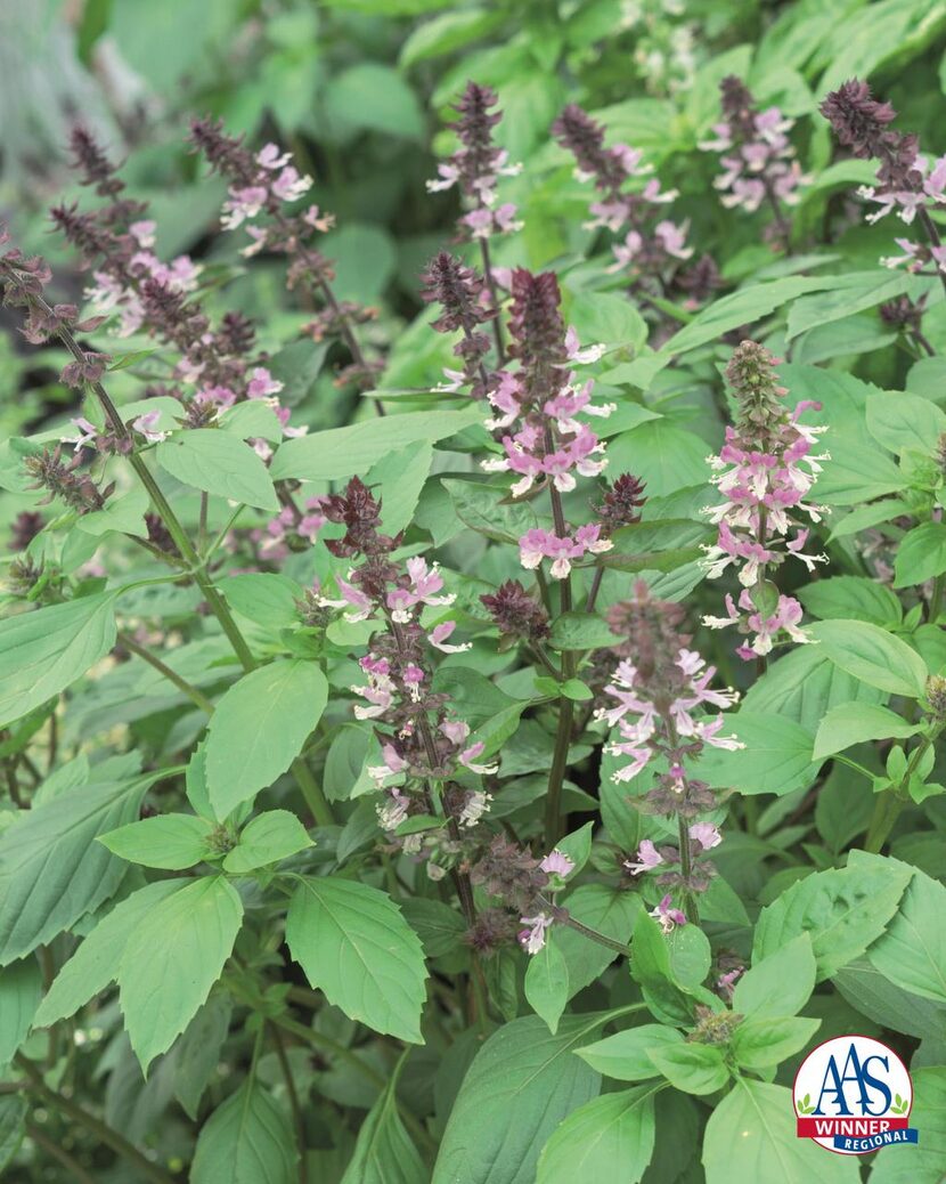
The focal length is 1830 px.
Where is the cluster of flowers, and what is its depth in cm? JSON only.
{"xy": [404, 668], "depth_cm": 52.9}
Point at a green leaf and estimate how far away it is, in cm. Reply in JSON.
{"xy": [361, 443], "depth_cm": 59.7}
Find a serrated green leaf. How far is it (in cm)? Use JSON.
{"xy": [176, 962], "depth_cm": 53.4}
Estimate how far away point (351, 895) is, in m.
0.568
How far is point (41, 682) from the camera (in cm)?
56.3
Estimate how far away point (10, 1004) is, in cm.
61.4
